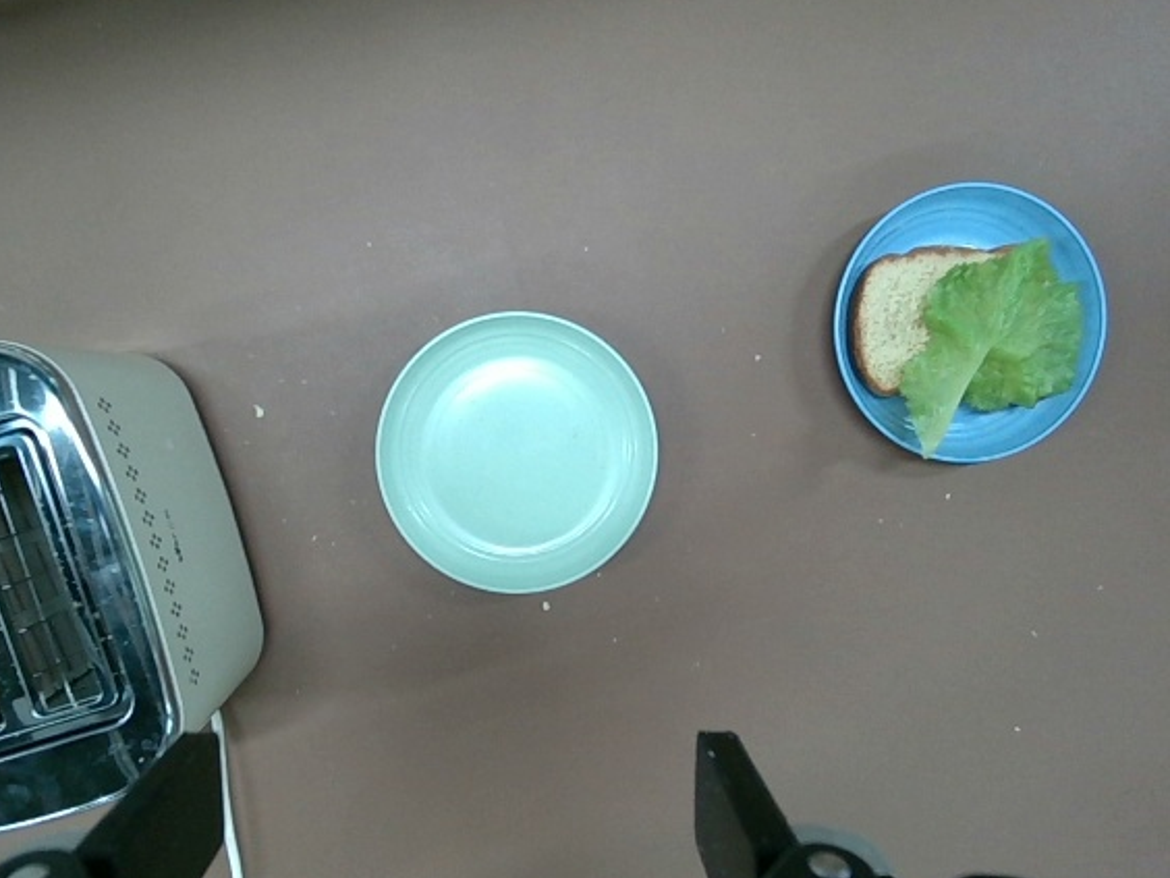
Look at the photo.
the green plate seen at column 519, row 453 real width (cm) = 20.0
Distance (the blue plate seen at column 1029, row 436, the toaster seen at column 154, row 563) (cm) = 59.4
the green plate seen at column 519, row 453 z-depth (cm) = 58.5
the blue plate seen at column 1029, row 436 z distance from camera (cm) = 58.1
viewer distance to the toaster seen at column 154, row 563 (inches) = 17.0
